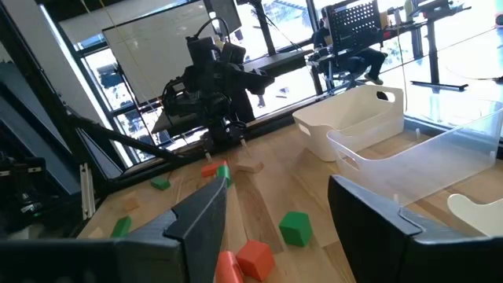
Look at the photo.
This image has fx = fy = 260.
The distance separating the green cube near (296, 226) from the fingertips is 230 millimeters.
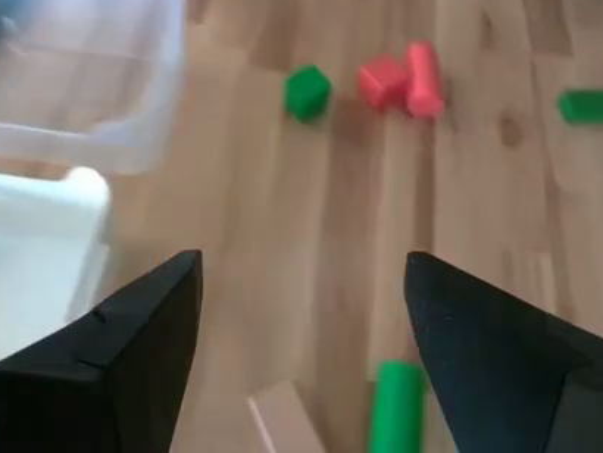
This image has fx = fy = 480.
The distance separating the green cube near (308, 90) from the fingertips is 297 millimeters.
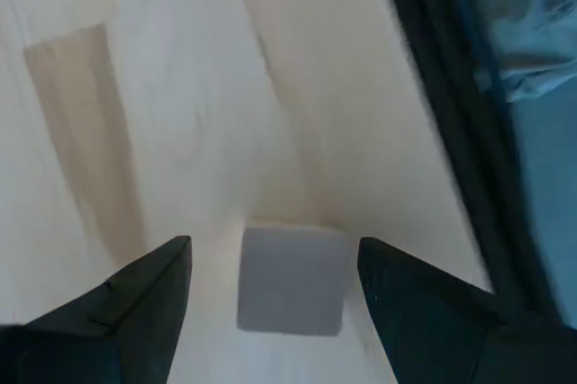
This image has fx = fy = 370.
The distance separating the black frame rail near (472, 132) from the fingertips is 90 millimeters.
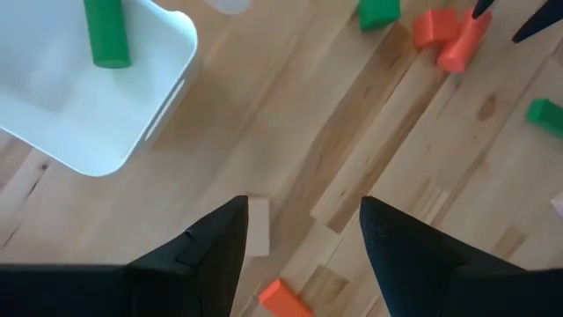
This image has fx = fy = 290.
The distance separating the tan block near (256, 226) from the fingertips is 204 millimeters.
